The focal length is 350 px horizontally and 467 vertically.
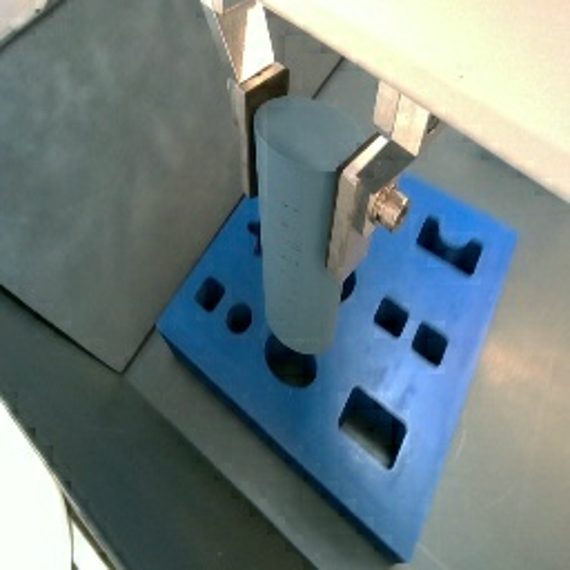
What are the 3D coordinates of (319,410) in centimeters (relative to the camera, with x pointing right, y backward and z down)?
(3.0, -25.5, 6.8)

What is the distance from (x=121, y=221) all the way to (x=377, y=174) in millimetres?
285

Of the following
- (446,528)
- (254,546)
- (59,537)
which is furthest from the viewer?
(59,537)

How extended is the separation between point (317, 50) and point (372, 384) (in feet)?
1.196

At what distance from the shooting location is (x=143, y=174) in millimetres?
342

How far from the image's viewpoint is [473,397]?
0.978 feet

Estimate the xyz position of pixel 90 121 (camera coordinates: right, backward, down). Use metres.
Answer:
(-0.172, -0.316, -0.114)

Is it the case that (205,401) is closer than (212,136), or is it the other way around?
(205,401)

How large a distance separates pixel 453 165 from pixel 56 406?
1.387 ft

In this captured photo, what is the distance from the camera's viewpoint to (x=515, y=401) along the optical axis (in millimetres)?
294

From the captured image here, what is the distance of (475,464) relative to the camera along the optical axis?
10.92 inches

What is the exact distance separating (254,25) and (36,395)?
0.629 feet

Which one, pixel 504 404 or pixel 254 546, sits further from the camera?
pixel 504 404

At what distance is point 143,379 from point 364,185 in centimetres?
28.2

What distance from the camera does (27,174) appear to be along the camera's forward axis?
11.40 inches

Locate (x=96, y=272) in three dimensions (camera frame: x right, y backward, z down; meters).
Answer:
(-0.166, -0.318, -0.010)

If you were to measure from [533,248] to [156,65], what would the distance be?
16.02 inches

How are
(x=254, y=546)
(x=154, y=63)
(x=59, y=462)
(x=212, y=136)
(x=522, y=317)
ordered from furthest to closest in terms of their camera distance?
(x=212, y=136) > (x=154, y=63) > (x=522, y=317) > (x=254, y=546) > (x=59, y=462)

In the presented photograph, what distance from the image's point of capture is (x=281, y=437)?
0.250m

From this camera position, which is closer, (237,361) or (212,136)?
(237,361)

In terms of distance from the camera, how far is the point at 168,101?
356 millimetres

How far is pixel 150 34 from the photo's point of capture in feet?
1.135

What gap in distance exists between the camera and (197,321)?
29.4cm
